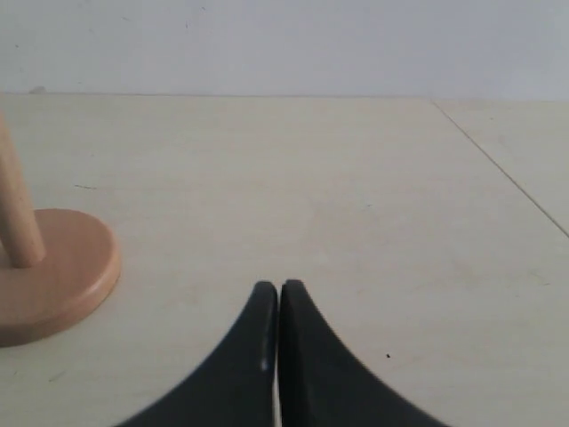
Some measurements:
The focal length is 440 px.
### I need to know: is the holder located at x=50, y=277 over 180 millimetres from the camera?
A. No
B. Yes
B

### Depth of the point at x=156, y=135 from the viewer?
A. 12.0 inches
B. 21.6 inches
B

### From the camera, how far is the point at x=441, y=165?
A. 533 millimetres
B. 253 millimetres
A

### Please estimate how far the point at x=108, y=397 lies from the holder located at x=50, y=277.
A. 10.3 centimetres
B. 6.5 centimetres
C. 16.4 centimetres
A

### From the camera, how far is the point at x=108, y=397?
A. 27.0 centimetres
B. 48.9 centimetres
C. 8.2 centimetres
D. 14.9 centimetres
A

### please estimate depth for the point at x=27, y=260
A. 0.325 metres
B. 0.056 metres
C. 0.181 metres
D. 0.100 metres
A

